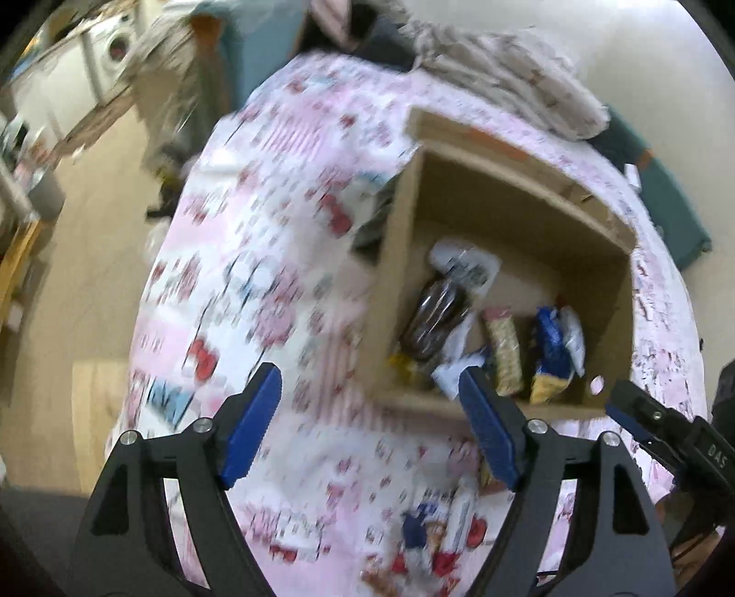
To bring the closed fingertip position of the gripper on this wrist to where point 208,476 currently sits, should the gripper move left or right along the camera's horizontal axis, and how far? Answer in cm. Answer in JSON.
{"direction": "left", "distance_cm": 3.9}

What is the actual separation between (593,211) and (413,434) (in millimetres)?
378

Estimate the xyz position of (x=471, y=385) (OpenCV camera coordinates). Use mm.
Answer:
(39, 35, 100)

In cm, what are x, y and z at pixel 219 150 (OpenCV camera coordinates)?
(-21.7, -20.9, 33.2)

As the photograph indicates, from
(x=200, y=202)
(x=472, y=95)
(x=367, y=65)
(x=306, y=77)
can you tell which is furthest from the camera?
(x=472, y=95)

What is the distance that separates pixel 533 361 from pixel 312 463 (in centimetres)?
25.0

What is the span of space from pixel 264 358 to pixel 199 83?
1.409 feet

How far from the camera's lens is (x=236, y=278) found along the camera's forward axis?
0.260m

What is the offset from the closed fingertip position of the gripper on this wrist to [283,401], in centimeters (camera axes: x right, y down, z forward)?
(-7.2, 5.5, 8.9)

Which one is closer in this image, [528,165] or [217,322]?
[217,322]

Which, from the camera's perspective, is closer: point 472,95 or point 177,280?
point 177,280

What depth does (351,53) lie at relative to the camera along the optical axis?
0.586 m

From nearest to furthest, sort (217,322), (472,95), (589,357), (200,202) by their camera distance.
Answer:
(217,322)
(589,357)
(200,202)
(472,95)

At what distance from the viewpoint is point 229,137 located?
342mm

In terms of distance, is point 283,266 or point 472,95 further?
point 472,95

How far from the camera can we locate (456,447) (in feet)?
0.775

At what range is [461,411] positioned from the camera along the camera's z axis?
165mm

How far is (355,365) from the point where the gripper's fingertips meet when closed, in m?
0.127

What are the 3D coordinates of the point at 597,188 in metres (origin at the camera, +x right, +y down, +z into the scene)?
(0.672, -0.310, 0.585)

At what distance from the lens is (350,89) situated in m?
0.452

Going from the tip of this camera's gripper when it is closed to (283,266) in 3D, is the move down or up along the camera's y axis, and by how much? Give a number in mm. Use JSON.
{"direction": "up", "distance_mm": 63}

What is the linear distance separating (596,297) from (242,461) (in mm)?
387

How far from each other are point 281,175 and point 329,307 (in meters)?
0.189

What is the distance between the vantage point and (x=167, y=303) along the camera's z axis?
240 millimetres

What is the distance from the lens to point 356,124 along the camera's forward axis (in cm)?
40.8

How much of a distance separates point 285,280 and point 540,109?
100.0 centimetres

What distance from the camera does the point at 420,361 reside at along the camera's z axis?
0.250 meters
